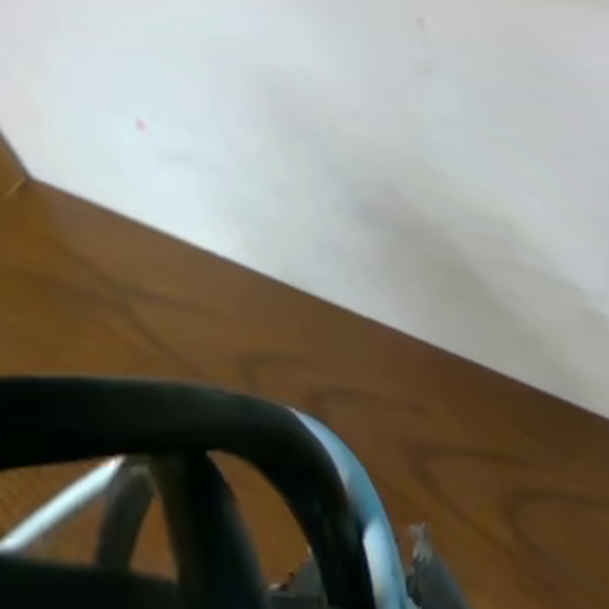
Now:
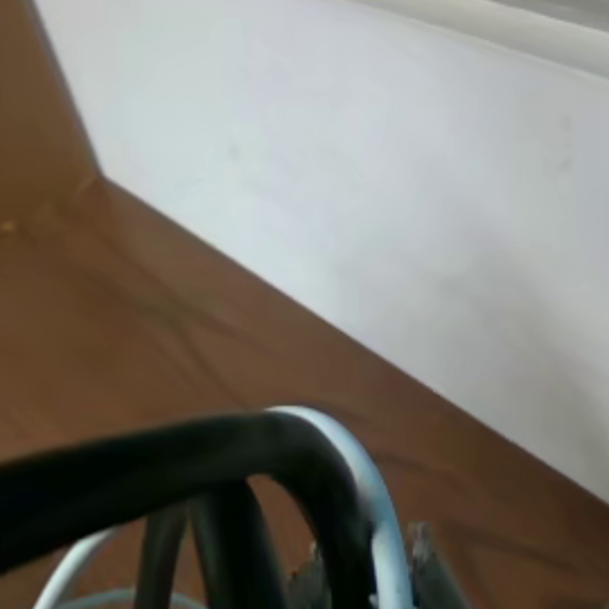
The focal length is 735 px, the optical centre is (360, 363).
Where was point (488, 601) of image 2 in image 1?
[453, 509]
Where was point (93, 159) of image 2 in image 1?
[16, 161]
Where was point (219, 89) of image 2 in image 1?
[109, 63]
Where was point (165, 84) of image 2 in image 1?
[60, 70]
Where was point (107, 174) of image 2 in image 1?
[33, 175]
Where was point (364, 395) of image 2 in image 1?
[311, 339]
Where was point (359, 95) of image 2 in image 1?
[235, 41]
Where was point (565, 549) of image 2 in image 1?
[519, 447]
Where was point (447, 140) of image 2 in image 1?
[324, 68]
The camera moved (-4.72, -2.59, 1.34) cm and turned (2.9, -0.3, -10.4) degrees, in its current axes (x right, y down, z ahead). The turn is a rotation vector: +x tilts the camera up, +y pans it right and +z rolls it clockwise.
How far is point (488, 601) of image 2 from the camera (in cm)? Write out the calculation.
Same point in image 1: (453, 509)
Lens distortion: small
With the camera's turn undone = (453, 509) rotated by (-2.9, 0.3, 10.4) degrees = (426, 563)
Parallax in x = 426 − 488 = -62 px
Pixels from centre = 426 − 360 = 66 px
Depth = (focal length × move right − pixels from centre × move ahead) / parallax = (735 × (-4.72) − 66 × 1.34) / (-62) = (-3469.2 − 88.44) / (-62) = -3557.64 / (-62) = 57.4 cm
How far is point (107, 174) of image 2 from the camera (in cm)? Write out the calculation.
Same point in image 1: (33, 175)
Lens distortion: small
With the camera's turn undone = (33, 175) rotated by (-2.9, 0.3, 10.4) degrees = (77, 160)
Parallax in x = 77 − 107 = -30 px
Pixels from centre = 77 − 360 = -283 px
Depth = (focal length × move right − pixels from centre × move ahead) / parallax = (735 × (-4.72) − (-283) × 1.34) / (-30) = (-3469.2 − (-379.22)) / (-30) = -3089.98 / (-30) = 103.0 cm
